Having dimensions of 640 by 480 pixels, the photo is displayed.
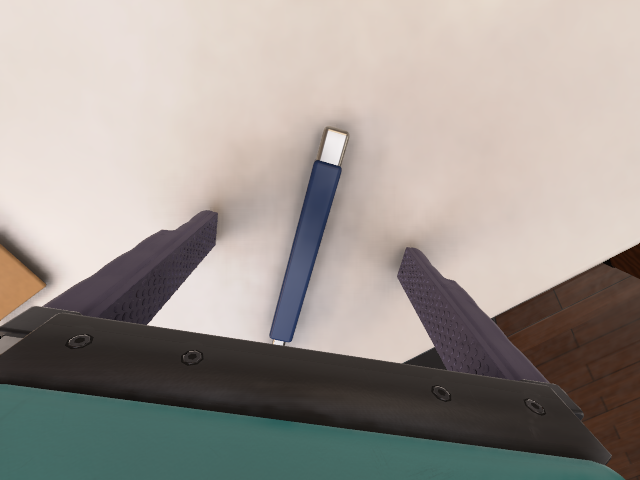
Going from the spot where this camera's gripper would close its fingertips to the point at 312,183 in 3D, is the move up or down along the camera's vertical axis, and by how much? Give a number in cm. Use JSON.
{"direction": "up", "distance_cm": 3.8}

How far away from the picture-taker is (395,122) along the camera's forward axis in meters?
0.187

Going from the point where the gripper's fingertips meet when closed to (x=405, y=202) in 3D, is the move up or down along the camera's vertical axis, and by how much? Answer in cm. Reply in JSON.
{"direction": "up", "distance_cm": 2.9}

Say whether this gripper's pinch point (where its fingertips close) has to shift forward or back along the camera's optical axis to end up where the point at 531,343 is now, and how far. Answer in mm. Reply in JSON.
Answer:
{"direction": "forward", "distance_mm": 1153}

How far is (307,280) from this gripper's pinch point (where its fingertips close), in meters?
0.024

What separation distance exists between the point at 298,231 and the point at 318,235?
0.013m

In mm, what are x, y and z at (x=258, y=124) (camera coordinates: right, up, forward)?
(-38, 71, 186)

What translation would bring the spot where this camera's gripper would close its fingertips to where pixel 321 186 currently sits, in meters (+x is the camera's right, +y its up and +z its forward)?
(0.007, 0.037, -0.024)

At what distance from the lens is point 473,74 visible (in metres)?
0.178

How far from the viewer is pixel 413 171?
0.197 meters

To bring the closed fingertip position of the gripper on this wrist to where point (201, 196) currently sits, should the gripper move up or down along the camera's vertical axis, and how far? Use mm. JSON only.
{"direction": "up", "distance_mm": 33}

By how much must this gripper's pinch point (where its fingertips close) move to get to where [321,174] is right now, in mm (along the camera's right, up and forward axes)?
(7, 43, -27)

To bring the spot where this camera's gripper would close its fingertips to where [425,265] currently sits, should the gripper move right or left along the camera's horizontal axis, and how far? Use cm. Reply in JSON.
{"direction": "right", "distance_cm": 6.9}

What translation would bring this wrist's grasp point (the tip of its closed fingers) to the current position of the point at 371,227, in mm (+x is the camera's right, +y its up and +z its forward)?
(42, 13, 2)

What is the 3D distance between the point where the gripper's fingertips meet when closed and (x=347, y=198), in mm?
41

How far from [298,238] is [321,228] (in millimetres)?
16

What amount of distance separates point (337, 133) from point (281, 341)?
0.155m

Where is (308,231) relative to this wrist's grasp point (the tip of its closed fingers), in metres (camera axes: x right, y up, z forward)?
(-0.001, 0.009, -0.014)

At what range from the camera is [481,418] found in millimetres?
67

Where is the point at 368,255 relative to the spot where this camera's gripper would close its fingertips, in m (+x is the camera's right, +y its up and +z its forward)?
(0.041, -0.007, 0.010)
